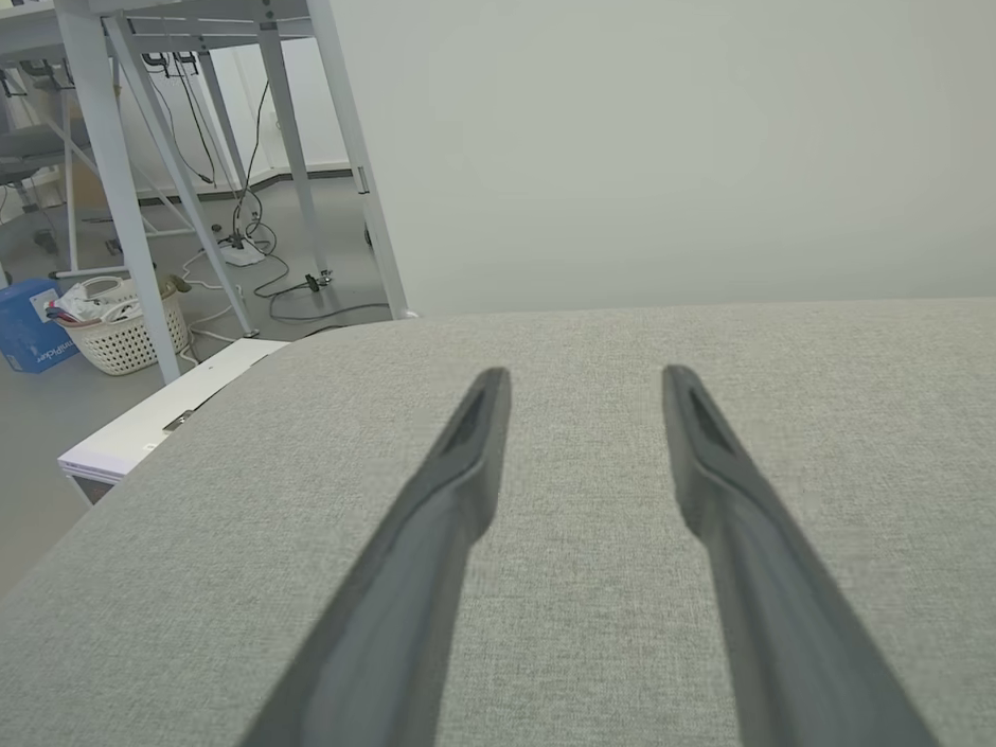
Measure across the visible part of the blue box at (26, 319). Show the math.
Actual span ≈ 22.5 cm
Endpoints: (10, 284), (50, 367)
Span in the image = √((50 − 10)² + (367 − 284)²) = 92 px
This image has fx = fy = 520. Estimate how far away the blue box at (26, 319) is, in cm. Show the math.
Distance = focal length × actual span / span in the image = 520 × 22.5 / 92 = 127.2 cm
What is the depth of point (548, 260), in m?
0.71
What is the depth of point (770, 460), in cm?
28.1
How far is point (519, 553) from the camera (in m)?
0.25
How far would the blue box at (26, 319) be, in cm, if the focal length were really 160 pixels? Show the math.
Distance = focal length × actual span / span in the image = 160 × 22.5 / 92 = 39.1 cm
